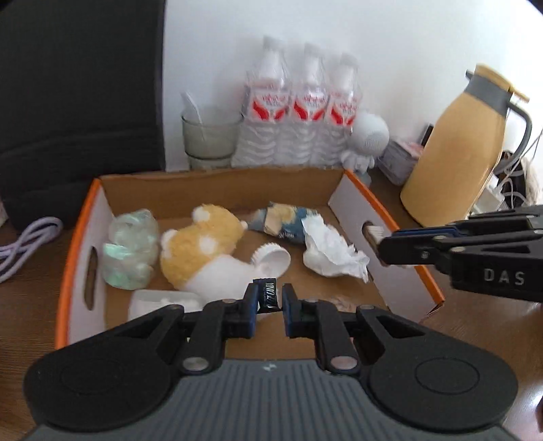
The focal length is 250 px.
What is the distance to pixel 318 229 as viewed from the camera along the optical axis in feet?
0.931

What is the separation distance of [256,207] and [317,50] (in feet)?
0.790

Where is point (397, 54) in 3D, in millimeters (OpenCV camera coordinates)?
(232, -318, 341)

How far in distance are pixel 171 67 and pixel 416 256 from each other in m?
0.352

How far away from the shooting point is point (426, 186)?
37.3cm

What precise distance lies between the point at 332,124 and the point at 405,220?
207mm

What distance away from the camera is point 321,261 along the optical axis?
26.6 cm

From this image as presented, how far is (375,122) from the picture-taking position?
38.1 cm

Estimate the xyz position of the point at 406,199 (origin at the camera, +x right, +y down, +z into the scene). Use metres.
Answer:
(0.252, -0.052, 0.424)

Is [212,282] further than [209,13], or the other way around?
[209,13]

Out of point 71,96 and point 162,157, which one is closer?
point 71,96

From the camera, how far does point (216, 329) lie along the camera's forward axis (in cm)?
7.6

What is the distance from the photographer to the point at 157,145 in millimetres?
246

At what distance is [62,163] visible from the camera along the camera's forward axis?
0.684ft

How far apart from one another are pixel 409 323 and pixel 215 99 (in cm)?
36.6

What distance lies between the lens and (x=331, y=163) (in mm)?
433
